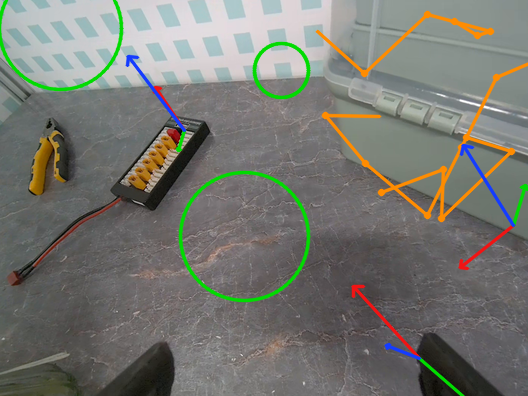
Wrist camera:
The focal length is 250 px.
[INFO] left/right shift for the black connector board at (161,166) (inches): left by 7.3
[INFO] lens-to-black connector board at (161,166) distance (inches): 14.0
